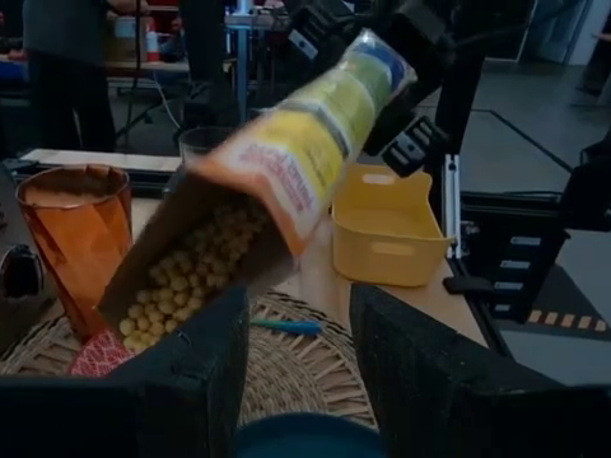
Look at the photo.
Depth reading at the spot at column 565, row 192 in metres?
Approx. 0.71 metres
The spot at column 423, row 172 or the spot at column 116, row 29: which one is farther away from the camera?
The spot at column 116, row 29
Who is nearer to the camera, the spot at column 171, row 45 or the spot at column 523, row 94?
The spot at column 171, row 45
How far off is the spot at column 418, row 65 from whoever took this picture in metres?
Approx. 0.39 metres
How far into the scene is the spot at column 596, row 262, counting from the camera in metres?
Approx. 2.51 metres
